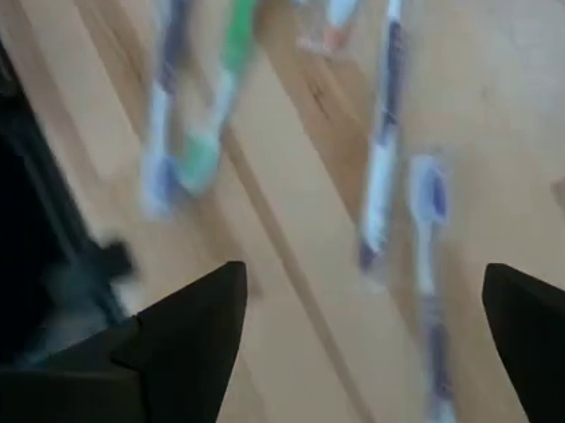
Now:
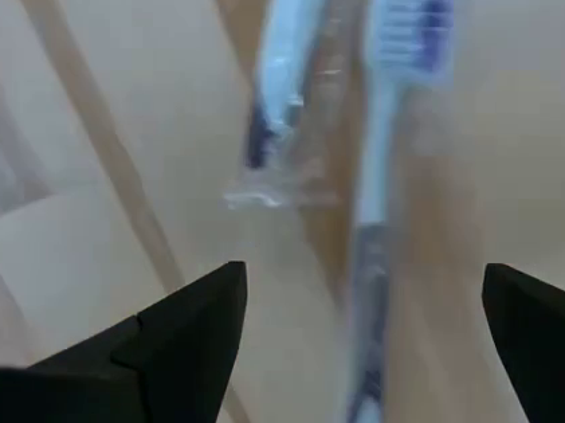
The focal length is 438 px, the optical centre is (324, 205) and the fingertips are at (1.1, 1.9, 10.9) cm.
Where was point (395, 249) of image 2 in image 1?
[442, 307]
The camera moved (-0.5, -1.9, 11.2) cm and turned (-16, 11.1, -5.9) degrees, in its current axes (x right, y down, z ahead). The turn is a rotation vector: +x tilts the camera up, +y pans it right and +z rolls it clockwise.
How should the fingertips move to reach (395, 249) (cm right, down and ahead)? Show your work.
Match in image 1: (442, 307)
Lens distortion: small
Without the rotation = (442, 307) rotated by (16, -11.1, 5.9) degrees = (348, 188)
Shift in y = 188 - 249 = -61 px
Pixels from centre = 188 - 205 = -17 px
Depth = (focal length × move down - pixels from centre × move ahead) / shift = (438 × (-1.9) - (-17) × 11.2) / (-61) = (-832.2 - (-190.4)) / (-61) = -641.8 / (-61) = 10.5 cm
Right of the camera = (x - centre x) × depth / focal length = (395 - 324) × 10.5 / 438 = 1.7 cm
Down from the camera = (y - centre y) × depth / focal length = (249 - 205) × 10.5 / 438 = 1.1 cm
Offset = (right, down, depth) - fingertips = (1.7, 1.1, 10.5) - (1.1, 1.9, 10.9) = (0.6, -0.8, -0.4) cm
Between the fingers? yes
